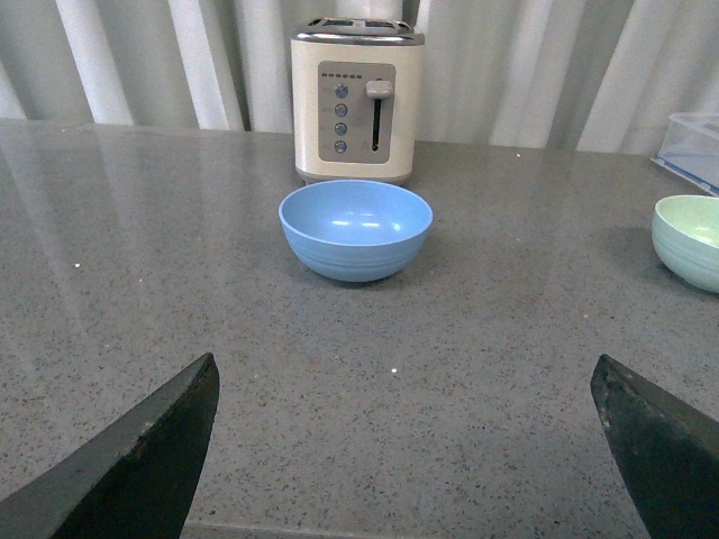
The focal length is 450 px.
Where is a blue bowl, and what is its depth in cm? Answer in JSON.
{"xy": [356, 230], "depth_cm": 45.7}
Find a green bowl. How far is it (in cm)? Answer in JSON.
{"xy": [691, 240], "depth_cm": 38.0}
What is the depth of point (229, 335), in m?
0.331
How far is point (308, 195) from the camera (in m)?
0.432
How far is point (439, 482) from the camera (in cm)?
23.7
